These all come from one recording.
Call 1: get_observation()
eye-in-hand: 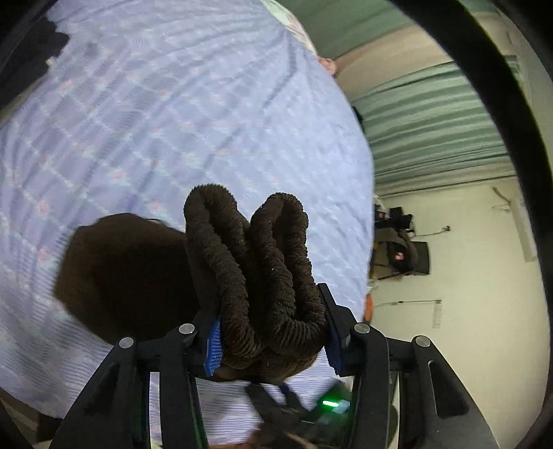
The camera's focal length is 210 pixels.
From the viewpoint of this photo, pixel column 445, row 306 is one hundred fifty-one centimetres away.
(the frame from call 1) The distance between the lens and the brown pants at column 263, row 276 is ten centimetres.
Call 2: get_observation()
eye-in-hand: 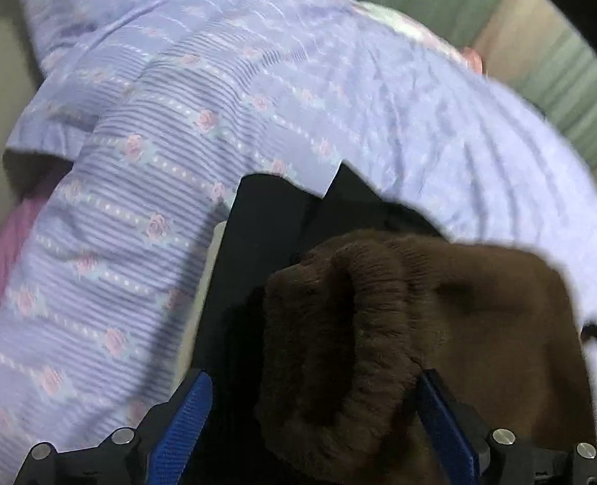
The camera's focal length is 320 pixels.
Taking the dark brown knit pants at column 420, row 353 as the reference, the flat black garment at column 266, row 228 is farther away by thirteen centimetres.
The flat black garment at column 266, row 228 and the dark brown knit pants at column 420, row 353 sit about fifteen centimetres from each other.
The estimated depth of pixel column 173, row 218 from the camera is twenty-six centimetres.
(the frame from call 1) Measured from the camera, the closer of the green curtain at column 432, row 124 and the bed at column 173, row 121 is the bed.
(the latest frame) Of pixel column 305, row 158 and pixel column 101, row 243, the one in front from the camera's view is pixel column 101, row 243.
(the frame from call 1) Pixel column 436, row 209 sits two hundred ten centimetres from the camera.
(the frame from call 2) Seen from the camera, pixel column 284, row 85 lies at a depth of thirty-three centimetres.
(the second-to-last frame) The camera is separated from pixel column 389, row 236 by one hundred ninety-nine centimetres.
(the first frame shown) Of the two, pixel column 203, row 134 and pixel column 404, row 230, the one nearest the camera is pixel column 203, row 134.
